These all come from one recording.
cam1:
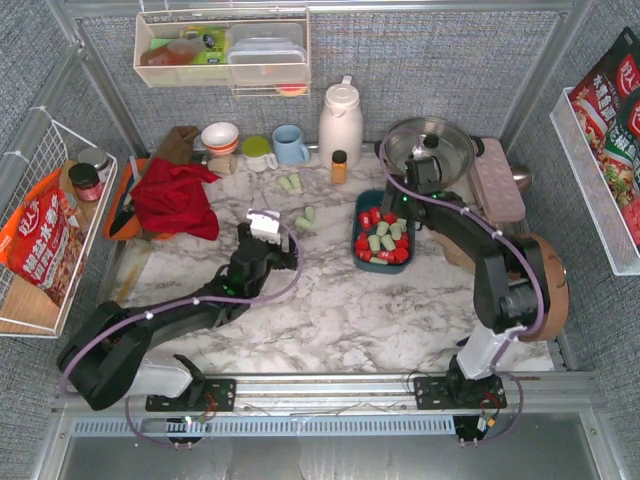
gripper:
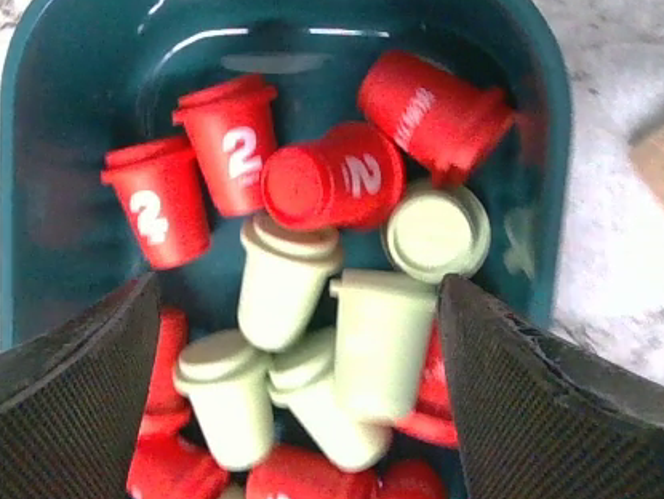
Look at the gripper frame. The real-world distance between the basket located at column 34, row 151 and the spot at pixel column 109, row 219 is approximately 4.6 cm.
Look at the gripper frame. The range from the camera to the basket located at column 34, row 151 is 19.6 cm.
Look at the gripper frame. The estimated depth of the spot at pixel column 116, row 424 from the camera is 11.4 cm.
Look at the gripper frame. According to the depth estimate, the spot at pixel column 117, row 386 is 11.4 cm from the camera.
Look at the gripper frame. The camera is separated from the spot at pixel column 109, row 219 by 23.6 cm.
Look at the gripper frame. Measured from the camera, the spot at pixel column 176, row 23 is 22.1 cm away.
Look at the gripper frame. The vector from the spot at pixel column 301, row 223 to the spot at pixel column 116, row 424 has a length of 9.4 cm.
